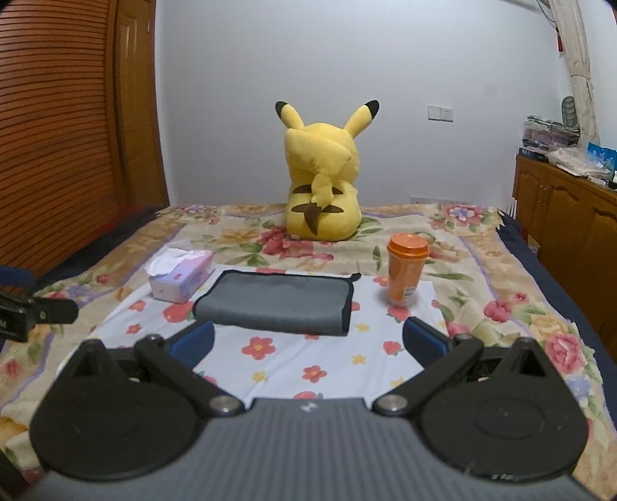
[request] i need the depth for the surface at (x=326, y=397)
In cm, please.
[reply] 36.6 cm
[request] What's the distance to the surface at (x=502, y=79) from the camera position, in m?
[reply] 1.297 m
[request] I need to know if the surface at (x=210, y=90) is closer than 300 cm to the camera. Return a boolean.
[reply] true
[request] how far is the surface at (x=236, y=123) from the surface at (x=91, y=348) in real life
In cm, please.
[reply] 195.0 cm
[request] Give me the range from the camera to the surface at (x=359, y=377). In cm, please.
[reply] 39.5 cm
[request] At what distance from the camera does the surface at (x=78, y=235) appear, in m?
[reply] 0.747 m
